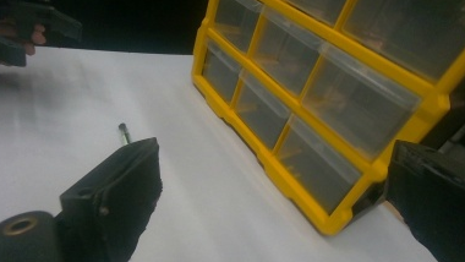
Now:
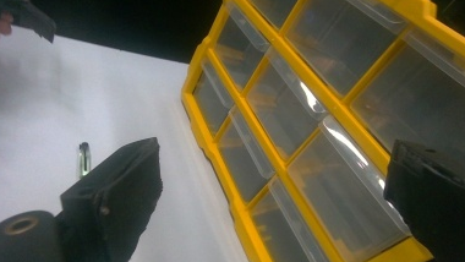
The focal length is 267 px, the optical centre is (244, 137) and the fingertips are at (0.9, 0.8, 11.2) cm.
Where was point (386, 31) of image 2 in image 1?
out of view
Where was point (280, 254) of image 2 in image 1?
[311, 181]
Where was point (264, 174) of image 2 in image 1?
[282, 115]
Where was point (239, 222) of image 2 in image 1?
[269, 166]
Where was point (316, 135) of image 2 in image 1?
[320, 61]
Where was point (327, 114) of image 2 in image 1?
[324, 42]
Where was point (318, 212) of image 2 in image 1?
[336, 128]
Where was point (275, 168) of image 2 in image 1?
[291, 107]
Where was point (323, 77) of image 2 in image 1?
[312, 14]
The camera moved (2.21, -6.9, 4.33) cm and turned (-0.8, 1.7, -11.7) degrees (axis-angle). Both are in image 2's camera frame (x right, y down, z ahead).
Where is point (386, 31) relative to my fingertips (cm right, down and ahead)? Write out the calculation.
Same point in image 1: out of view, so can't triangulate
Estimated depth ≈ 22.0 cm
Right of the camera ≈ 11.8 cm
Down from the camera ≈ -8.9 cm
Offset = (right, down, depth) − fingertips = (11.8, -8.9, 22.0) − (0.9, 0.8, 11.2) = (10.9, -9.7, 10.8) cm
Between the fingers? no
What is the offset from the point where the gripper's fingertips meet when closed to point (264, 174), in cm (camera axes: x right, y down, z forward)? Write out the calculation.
Same point in image 1: (282, 115)
Lens distortion: small
With the camera's turn undone = (282, 115) rotated by (0.8, -1.7, 11.7) degrees = (278, 119)
Disparity in y = 119 − 174 = -55 px
Pixels from centre = 119 − 137 = -18 px
Depth = (focal length × move down − pixels from centre × move ahead) ÷ disparity = (267 × (-6.9) − (-18) × 4.33) ÷ (-55) = (-1842.3 − (-77.94)) ÷ (-55) = -1764.36 ÷ (-55) = 32.1 cm
Right of the camera = (x − centre x) × depth ÷ focal length = (264 − 244) × 32.1 ÷ 267 = 2.4 cm
Down from the camera = (y − centre y) × depth ÷ focal length = (174 − 137) × 32.1 ÷ 267 = 4.4 cm
Offset = (right, down, depth) − fingertips = (2.4, 4.4, 32.1) − (0.9, 0.8, 11.2) = (1.5, 3.6, 20.9) cm
Between the fingers? no
